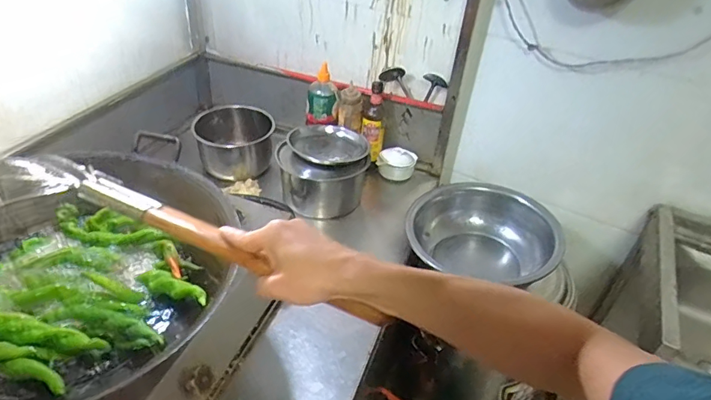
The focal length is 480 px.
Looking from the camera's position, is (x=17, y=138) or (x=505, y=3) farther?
(x=505, y=3)

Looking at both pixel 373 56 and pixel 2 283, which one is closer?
pixel 2 283

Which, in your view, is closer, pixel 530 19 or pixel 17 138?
pixel 17 138

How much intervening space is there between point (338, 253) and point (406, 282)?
0.067 meters

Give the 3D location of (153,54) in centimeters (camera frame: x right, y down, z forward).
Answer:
(-56.1, -40.3, 132.1)

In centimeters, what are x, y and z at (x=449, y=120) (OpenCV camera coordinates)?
(25.9, -21.9, 131.0)

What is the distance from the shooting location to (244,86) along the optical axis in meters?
1.523

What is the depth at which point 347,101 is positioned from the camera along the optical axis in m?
1.276

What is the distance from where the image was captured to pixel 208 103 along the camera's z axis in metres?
1.579

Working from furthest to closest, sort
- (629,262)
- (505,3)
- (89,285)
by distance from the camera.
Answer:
(629,262)
(505,3)
(89,285)

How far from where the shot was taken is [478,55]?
1170mm

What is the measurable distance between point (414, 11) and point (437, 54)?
124 millimetres

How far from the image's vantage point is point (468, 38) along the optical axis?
1172 mm

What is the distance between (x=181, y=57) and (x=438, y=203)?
0.891 m

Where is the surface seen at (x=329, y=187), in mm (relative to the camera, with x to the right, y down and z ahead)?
(-63, -31, 1178)

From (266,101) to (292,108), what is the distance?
0.332 feet

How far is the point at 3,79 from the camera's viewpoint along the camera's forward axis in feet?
3.063

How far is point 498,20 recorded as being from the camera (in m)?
1.156

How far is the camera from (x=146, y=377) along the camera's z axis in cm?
72.6

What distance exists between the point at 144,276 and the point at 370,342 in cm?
42.0

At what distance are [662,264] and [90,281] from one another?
1079 millimetres

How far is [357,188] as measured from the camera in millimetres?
1264

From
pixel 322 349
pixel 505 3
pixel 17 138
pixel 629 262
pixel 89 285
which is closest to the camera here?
pixel 89 285
